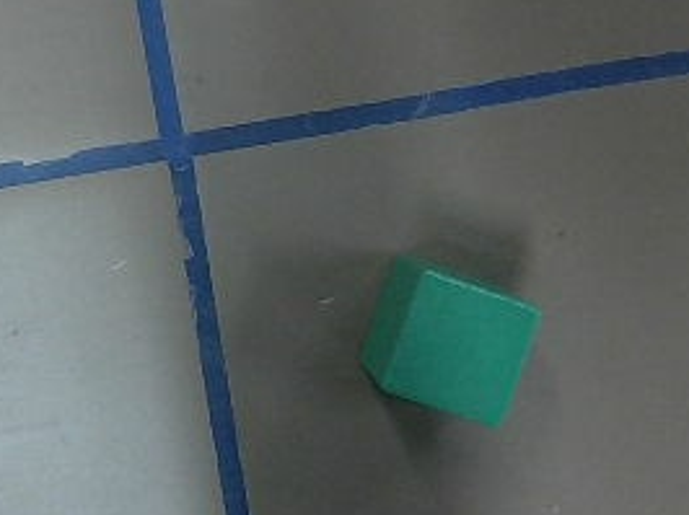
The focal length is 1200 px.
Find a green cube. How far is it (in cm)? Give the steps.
Position in the image: (451, 340)
Edges: (428, 404), (469, 283)
Size in the image = sqrt((469 - 428)**2 + (404 - 283)**2) = 128 px
True size ~ 4.8 cm
Distance from the camera = focal length * true size / size in the image = 1200 * 4.8 / 128 = 45.0 cm
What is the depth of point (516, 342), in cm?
45.0
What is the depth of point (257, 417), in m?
0.499
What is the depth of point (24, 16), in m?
0.485
